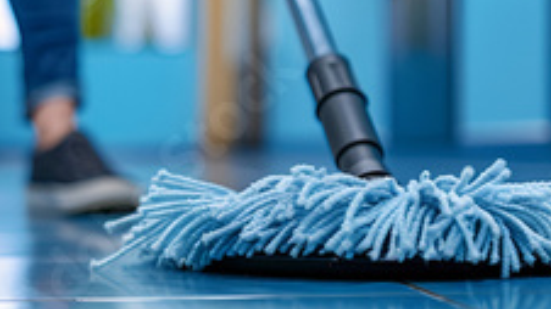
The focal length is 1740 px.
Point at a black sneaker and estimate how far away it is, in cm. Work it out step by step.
Position in the image: (79, 181)
Edges: (32, 169), (137, 195)
Size in pixels = sqrt((137 - 32)**2 + (195 - 169)**2) = 108 px
Actual size ~ 17.1 cm
Depth = focal length * actual size / size in pixels = 1740 * 17.1 / 108 = 275.5 cm
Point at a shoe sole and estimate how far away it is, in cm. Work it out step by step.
Position in the image: (84, 198)
Edges: (28, 200), (137, 195)
Size in pixels = sqrt((137 - 28)**2 + (200 - 195)**2) = 109 px
Actual size ~ 17.1 cm
Depth = focal length * actual size / size in pixels = 1740 * 17.1 / 109 = 273.0 cm
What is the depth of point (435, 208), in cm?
189.6
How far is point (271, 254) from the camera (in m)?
1.896
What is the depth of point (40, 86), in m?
2.887
